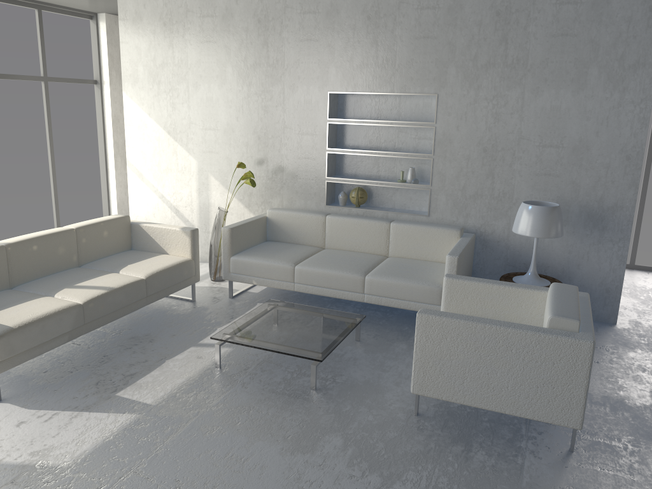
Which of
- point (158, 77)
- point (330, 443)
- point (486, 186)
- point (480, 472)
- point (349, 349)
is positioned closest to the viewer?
point (480, 472)

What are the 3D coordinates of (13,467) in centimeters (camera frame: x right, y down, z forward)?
(-136, 97, 245)

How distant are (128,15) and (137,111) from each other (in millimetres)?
887

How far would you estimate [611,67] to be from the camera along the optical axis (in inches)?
156

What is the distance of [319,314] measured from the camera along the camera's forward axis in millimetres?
3817

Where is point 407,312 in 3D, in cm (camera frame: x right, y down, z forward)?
(64, 53, 444)

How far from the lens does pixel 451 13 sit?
429cm

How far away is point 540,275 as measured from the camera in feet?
14.1

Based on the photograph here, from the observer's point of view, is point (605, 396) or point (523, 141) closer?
point (605, 396)

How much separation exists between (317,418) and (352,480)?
20.3 inches

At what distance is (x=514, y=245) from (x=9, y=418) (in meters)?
3.60

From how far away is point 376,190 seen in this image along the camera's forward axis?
504 centimetres

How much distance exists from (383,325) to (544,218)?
1356 mm

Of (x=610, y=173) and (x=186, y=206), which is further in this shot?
(x=186, y=206)

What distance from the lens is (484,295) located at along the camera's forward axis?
328 cm

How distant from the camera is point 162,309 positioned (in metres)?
4.36

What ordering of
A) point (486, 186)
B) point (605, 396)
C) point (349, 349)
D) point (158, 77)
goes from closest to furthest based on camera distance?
point (605, 396) → point (349, 349) → point (486, 186) → point (158, 77)

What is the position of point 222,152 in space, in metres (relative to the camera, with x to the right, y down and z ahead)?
(-0.97, -0.87, 5.32)

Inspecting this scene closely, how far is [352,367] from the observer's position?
11.4 feet

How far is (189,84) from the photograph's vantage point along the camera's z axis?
530 centimetres

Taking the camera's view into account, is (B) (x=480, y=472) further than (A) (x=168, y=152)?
No

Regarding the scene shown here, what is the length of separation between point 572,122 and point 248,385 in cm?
296

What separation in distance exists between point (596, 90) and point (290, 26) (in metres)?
2.48
